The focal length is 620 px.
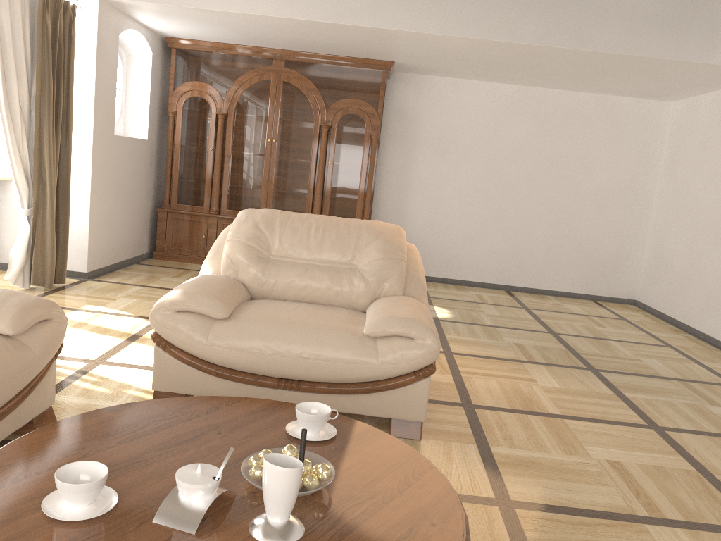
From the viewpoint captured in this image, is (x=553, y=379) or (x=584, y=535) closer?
(x=584, y=535)

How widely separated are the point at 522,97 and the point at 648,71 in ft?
5.39

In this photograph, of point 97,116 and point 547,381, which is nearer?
point 547,381

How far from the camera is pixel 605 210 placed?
7083mm

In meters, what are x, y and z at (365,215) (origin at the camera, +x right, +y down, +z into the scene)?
(0.06, -0.58, 6.60)

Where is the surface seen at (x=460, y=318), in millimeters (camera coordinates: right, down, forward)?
(876, 421, 5449)

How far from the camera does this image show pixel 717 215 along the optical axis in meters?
5.71

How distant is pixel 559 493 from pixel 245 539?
1598mm

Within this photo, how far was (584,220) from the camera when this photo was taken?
711cm

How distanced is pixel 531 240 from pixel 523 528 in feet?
17.5

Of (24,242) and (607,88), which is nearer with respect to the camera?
(24,242)

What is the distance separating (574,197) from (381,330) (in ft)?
16.5

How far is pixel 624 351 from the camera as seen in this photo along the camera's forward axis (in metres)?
4.93

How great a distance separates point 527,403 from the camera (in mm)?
3464

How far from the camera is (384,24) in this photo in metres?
4.95

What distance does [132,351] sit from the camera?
359 cm

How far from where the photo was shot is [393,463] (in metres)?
1.69

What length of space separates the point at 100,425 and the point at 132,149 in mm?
4789

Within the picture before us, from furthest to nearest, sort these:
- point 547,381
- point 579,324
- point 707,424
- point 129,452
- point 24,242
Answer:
point 579,324 → point 24,242 → point 547,381 → point 707,424 → point 129,452

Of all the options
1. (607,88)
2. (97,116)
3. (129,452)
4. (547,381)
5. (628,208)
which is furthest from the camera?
(628,208)

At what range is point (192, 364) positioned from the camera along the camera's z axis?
9.13 feet

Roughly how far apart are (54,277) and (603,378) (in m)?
4.19

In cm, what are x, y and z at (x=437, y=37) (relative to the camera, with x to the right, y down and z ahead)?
(63, -189, 507)
